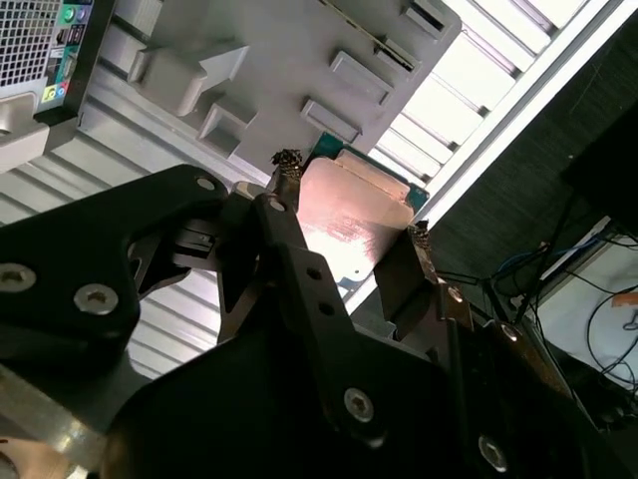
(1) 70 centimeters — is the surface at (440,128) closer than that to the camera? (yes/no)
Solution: Yes.
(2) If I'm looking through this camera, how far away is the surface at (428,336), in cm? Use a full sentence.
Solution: In this image, the depth of the surface at (428,336) is roughly 10.7 centimeters.
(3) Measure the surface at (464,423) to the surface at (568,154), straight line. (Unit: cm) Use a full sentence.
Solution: Measured in 3D, the distance from the surface at (464,423) to the surface at (568,154) is 139.8 centimeters.
